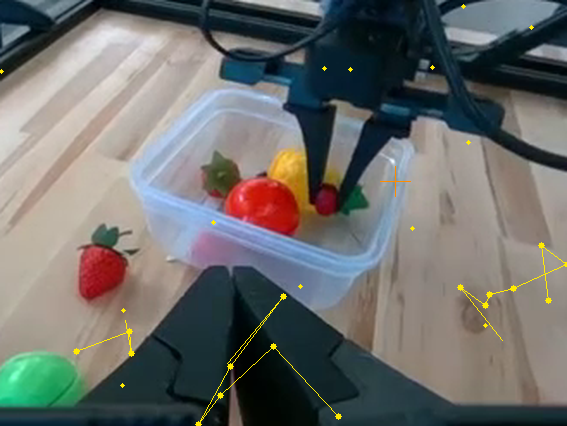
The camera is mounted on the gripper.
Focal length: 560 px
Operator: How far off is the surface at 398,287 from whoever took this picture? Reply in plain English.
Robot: 41.7 centimeters or so.
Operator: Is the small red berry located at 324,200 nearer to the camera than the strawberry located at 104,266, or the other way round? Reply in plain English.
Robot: The strawberry is in front.
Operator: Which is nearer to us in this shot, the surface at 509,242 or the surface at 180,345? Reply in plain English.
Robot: The surface at 180,345 sits closer.
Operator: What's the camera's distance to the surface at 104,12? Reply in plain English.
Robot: Around 73.3 centimeters.
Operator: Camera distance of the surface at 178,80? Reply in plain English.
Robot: About 61.1 centimeters.
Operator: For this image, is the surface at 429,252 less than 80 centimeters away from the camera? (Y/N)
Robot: Y
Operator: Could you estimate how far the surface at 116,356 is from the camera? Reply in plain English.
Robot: The surface at 116,356 sits about 32.6 centimeters away.
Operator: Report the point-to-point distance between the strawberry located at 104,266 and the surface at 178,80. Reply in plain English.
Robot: Estimated: 31.7 centimeters.
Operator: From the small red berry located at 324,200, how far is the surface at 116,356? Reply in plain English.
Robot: It comes to 19.0 centimeters.
